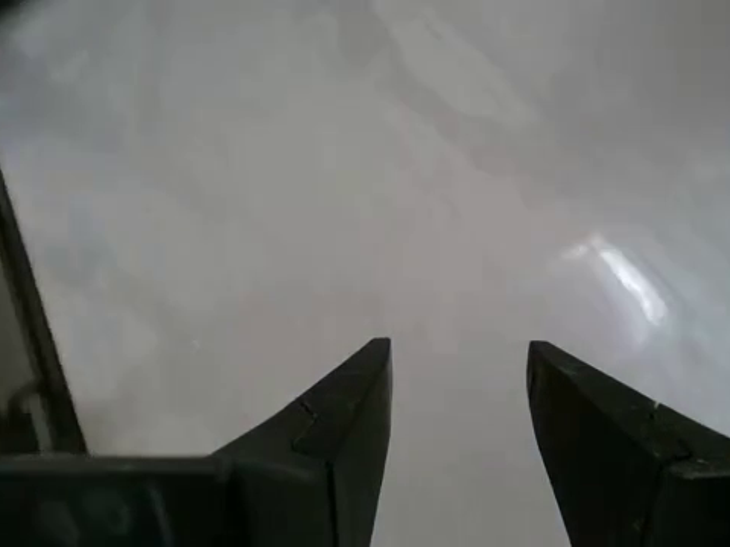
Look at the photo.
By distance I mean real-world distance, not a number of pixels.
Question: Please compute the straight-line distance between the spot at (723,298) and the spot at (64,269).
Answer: 17.0 inches

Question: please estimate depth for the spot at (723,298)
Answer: 8.6 inches

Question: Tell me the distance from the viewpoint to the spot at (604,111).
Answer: 10.5 inches

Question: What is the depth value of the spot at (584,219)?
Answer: 10.0 inches

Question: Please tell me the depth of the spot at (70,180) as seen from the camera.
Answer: 16.3 inches

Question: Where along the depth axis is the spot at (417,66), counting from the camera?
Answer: 12.7 inches

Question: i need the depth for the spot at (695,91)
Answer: 9.9 inches

